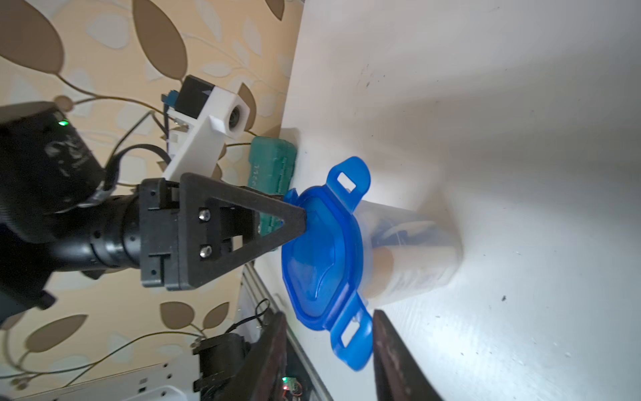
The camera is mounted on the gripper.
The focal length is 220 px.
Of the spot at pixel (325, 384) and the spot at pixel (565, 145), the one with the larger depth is the spot at pixel (325, 384).
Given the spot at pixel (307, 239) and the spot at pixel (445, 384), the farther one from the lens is the spot at pixel (445, 384).
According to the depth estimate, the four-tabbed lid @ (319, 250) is 0.15 m from the camera.
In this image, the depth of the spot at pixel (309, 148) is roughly 0.44 m.
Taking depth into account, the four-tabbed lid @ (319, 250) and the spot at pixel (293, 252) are 0.03 m apart.
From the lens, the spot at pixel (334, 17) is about 0.42 m away.
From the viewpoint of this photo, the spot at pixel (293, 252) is 0.18 m away.
